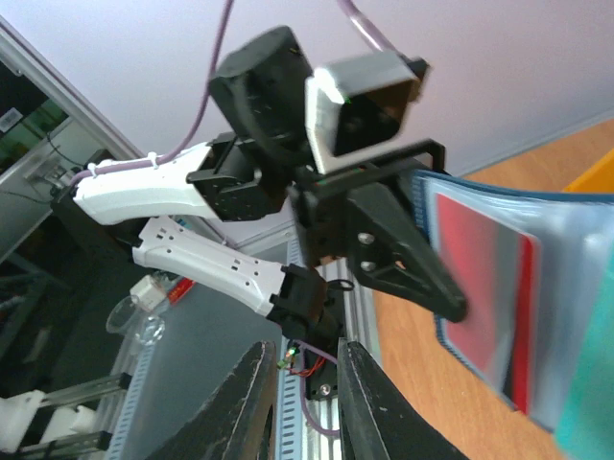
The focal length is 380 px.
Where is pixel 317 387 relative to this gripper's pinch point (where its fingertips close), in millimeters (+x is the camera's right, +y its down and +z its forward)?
(18, 199, 450)

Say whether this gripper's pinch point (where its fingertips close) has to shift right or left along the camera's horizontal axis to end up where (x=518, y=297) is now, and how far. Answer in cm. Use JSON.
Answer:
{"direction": "right", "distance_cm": 7.5}

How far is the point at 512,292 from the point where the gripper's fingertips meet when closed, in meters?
0.084

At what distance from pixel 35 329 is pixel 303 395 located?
11.294ft

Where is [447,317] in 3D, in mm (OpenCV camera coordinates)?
(66, 42, 173)

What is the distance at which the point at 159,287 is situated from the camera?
93.4cm

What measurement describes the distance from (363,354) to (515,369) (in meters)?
0.100

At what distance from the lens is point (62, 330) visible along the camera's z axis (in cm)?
298.9

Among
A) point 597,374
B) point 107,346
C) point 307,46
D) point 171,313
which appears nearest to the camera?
point 597,374

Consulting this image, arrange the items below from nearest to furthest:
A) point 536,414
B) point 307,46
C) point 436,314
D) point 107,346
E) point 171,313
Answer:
point 536,414, point 436,314, point 307,46, point 171,313, point 107,346

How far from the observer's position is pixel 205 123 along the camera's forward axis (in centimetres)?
67.0

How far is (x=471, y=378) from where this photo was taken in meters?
0.457

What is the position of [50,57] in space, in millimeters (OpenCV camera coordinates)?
(-414, -277, 609)

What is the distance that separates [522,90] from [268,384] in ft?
2.378

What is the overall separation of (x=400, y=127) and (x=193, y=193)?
20.9 cm

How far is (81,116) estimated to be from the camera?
0.659 m

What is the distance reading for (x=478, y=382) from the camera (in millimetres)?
449

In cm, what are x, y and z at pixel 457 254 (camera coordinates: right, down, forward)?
(6.4, 1.1, 15.8)

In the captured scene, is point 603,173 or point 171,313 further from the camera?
point 171,313

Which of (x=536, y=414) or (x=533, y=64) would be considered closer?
(x=536, y=414)

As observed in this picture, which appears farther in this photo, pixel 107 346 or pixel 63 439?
pixel 107 346

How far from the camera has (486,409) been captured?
426mm

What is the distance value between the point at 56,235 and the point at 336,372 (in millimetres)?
4155

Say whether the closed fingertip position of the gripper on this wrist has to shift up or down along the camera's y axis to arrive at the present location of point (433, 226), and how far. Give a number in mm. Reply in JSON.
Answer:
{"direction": "up", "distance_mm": 34}

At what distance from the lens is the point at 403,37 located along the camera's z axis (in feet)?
1.908

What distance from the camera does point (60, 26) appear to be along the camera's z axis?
1.886 ft

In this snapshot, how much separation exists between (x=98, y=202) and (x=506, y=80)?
641 millimetres
